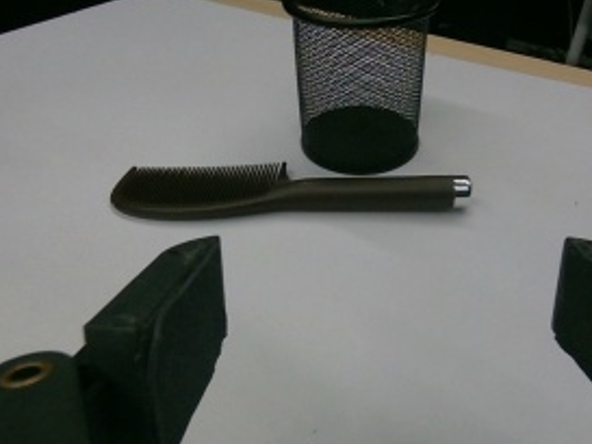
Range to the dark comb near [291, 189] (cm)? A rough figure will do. 28
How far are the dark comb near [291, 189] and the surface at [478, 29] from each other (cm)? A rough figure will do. 170
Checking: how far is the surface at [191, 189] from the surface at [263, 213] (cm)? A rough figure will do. 5
